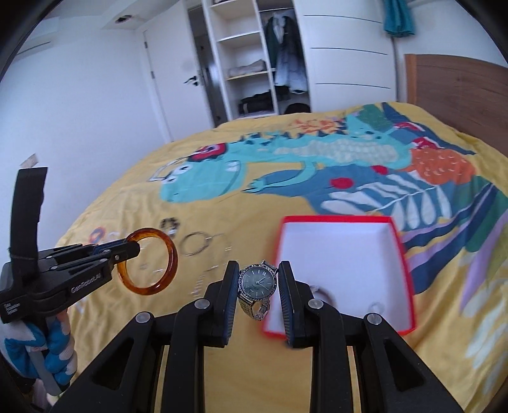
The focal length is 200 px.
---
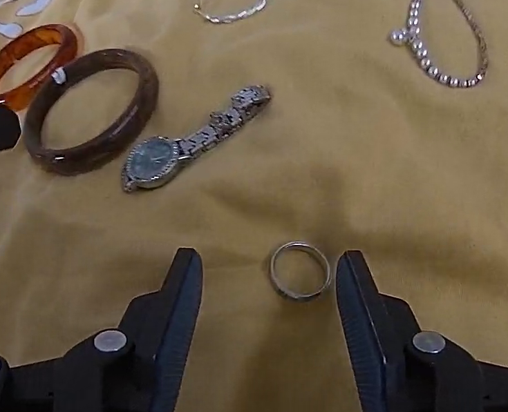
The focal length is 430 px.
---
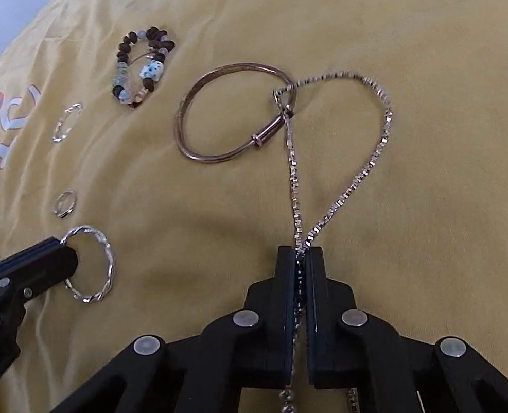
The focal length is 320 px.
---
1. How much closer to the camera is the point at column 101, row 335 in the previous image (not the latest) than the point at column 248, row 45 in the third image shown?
3.8 inches
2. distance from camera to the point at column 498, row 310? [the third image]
around 3.2 inches
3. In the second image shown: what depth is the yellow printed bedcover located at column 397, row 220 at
around 5.2 inches
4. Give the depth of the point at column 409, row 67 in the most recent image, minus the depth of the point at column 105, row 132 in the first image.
-47.1 inches
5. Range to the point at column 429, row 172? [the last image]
around 4.4 inches
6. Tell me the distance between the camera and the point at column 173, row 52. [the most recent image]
around 7.9 inches
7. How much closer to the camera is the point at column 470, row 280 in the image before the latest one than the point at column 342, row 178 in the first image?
14.0 inches
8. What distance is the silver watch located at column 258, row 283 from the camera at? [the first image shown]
around 4.4 inches
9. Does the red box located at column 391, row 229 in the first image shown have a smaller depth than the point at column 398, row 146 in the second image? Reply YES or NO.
NO
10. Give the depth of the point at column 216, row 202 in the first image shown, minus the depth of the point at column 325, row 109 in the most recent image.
13.7 inches
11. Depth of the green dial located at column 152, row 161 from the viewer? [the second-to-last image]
around 6.6 inches
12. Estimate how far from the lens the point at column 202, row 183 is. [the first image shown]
around 23.5 inches
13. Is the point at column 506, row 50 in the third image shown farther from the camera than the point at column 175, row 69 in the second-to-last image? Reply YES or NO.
NO
